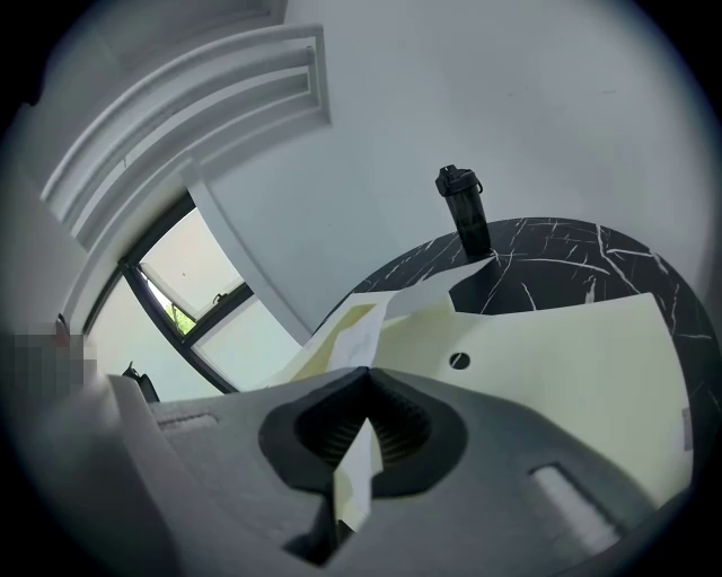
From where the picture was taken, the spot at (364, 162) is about 104 cm away.
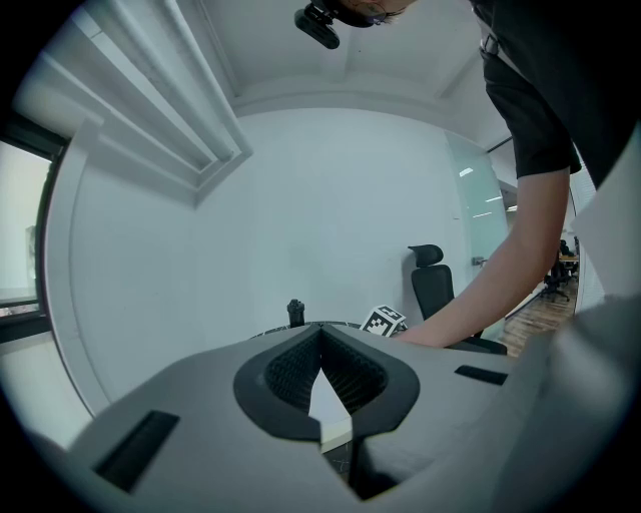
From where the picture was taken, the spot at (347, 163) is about 114 cm away.
